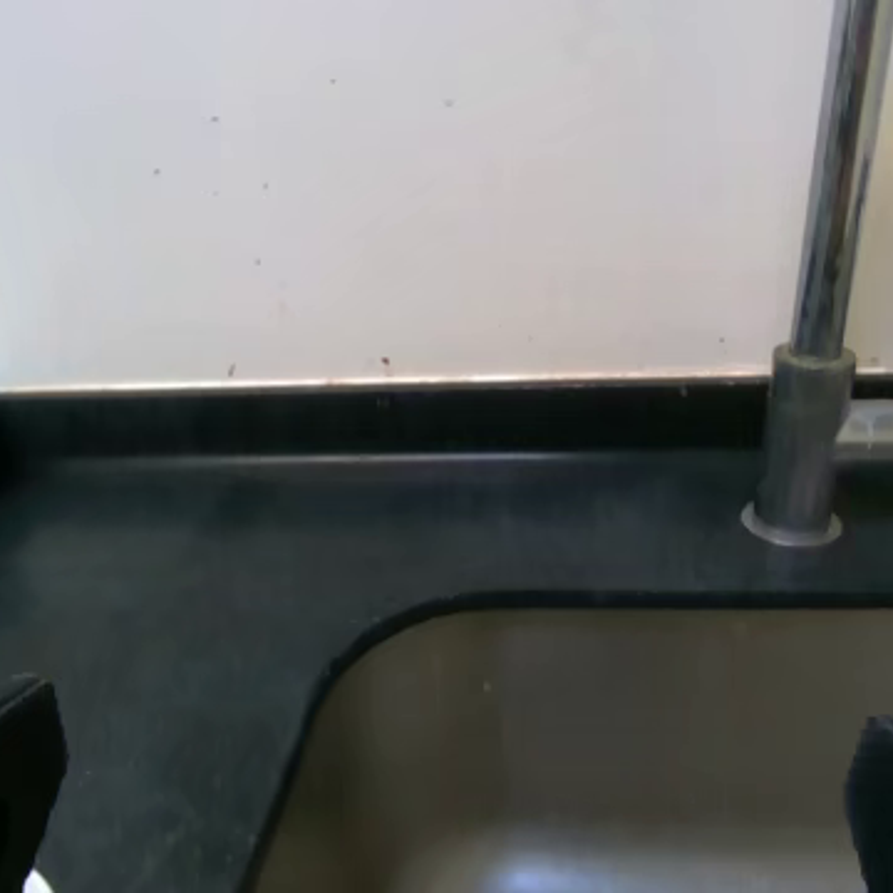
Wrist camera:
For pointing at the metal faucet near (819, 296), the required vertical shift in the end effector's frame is down.
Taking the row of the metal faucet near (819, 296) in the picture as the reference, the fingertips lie below it.
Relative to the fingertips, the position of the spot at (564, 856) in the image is lower.
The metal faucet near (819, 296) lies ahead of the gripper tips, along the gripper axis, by 31.4 cm.
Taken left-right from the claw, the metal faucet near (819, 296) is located 17.0 cm to the right.
